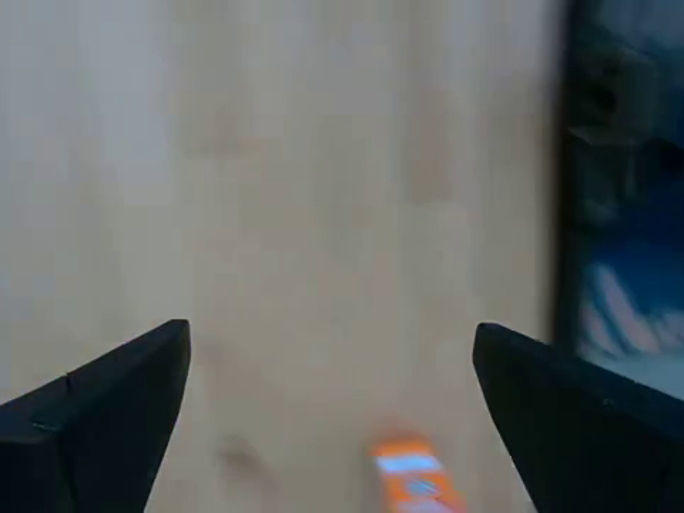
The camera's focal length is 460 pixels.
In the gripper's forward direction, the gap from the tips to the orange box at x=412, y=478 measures 131 millimeters.
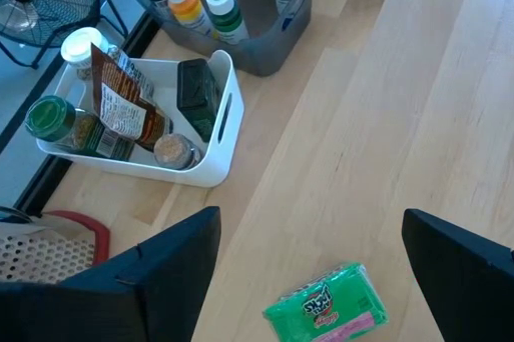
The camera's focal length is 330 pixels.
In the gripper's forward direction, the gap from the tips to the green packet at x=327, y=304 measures 126 millimeters.
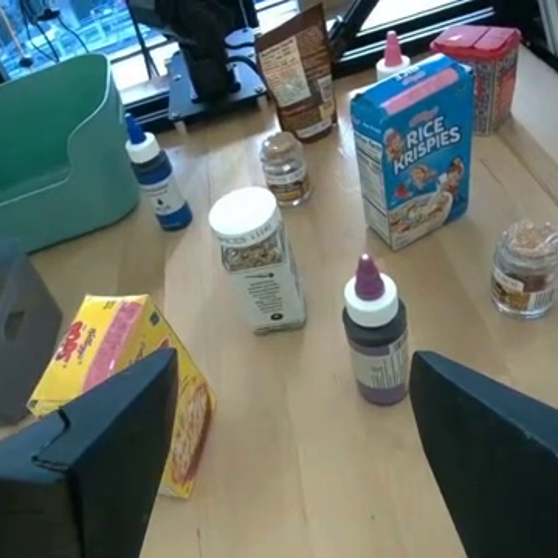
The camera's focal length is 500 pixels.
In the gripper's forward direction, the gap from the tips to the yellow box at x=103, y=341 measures 133 millimeters.
